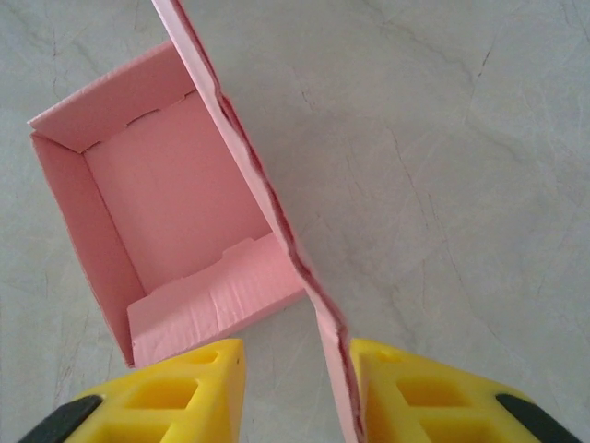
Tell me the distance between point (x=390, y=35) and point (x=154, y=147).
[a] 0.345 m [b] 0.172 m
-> [b] 0.172 m
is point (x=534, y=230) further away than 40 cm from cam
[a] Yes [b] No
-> [b] No
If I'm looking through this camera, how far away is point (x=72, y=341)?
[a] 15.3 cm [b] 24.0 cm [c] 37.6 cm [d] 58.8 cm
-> [b] 24.0 cm
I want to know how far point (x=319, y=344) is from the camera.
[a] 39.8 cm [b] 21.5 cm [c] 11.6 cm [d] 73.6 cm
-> [b] 21.5 cm
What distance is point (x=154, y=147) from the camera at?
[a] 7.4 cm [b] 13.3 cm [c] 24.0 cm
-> [c] 24.0 cm
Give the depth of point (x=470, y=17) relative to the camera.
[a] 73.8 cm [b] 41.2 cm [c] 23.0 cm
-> [c] 23.0 cm
